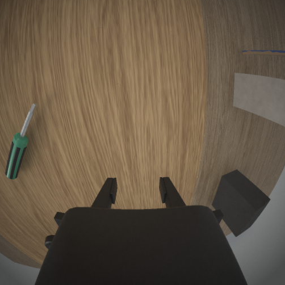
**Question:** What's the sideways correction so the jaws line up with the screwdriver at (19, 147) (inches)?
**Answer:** left by 5.4in

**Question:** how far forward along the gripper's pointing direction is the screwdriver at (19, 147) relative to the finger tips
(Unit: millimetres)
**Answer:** 23mm

